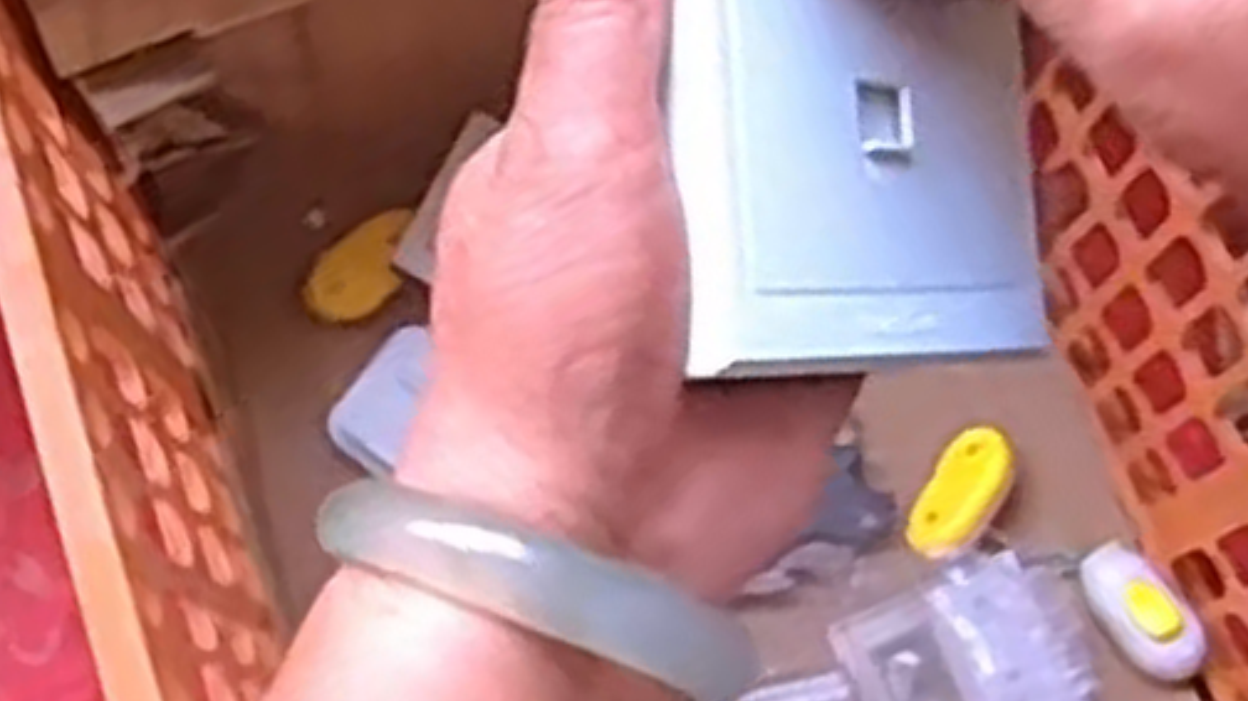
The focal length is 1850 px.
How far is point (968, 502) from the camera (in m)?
0.766
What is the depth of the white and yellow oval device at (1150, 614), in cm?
75.5
